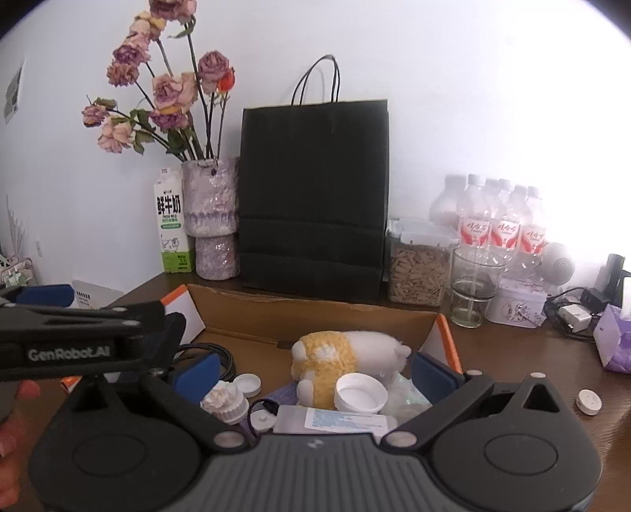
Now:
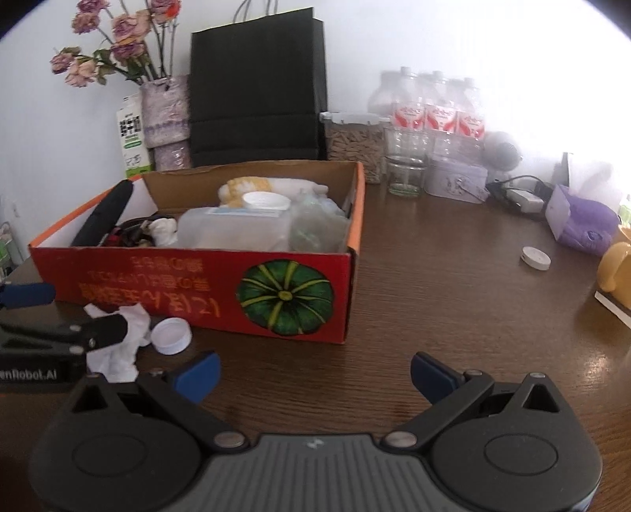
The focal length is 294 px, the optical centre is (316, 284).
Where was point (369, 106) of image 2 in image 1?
[431, 214]
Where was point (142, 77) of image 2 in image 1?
[185, 152]
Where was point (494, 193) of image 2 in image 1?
[548, 314]
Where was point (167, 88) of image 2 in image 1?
[213, 172]
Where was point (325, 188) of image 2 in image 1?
[408, 350]
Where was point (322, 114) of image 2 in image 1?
[388, 230]
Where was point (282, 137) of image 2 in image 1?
[343, 251]
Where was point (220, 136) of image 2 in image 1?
[273, 239]
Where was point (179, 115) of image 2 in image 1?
[226, 206]
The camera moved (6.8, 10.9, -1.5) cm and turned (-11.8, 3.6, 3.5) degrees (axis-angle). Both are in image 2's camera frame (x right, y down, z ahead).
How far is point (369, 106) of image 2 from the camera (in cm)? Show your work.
Same point in image 1: (431, 214)
Lens distortion: too large to triangulate
Depth ≈ 50.8 cm
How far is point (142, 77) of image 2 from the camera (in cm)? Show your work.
Same point in image 1: (185, 152)
Lens distortion: too large to triangulate
Depth ≈ 43.6 cm
